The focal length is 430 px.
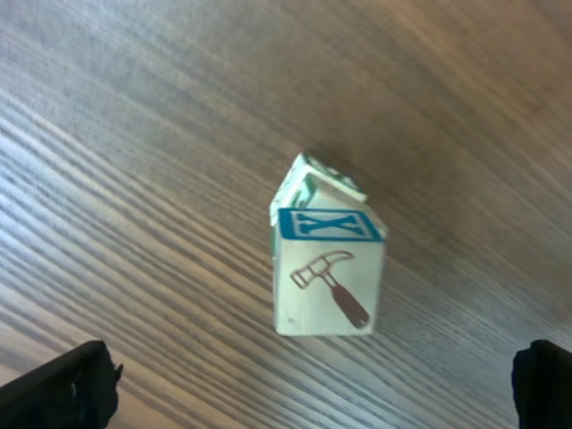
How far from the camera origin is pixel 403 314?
230 millimetres

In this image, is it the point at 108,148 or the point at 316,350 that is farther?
the point at 316,350

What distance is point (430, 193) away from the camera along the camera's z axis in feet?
0.688

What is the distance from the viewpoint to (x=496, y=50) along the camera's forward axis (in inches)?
7.50

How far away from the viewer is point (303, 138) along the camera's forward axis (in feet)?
0.650

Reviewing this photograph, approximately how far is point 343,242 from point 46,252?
15.8cm

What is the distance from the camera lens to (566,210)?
217mm

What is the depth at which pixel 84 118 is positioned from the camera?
191 millimetres

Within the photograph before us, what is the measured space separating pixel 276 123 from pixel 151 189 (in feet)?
0.213

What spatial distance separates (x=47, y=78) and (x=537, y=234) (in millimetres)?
248

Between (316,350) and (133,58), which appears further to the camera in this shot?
(316,350)

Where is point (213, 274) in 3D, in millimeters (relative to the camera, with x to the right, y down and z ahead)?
(-36, 30, 217)

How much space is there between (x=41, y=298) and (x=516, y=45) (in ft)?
0.846

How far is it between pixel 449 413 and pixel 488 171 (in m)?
0.153

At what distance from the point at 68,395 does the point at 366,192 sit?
15.5 centimetres

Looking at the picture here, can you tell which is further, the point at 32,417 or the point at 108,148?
the point at 108,148

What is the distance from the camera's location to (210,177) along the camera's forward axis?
201mm

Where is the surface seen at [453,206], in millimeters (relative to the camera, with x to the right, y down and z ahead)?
(86, -4, 212)

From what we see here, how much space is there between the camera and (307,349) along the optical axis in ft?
0.766

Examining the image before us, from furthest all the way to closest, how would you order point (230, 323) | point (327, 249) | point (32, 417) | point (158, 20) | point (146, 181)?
point (230, 323) > point (146, 181) > point (158, 20) > point (327, 249) > point (32, 417)

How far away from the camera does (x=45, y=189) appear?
0.655 ft

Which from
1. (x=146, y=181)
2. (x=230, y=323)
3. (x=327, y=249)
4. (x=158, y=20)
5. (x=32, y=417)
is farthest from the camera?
(x=230, y=323)

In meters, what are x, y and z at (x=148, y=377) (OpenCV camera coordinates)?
(-0.073, 0.087, 0.233)
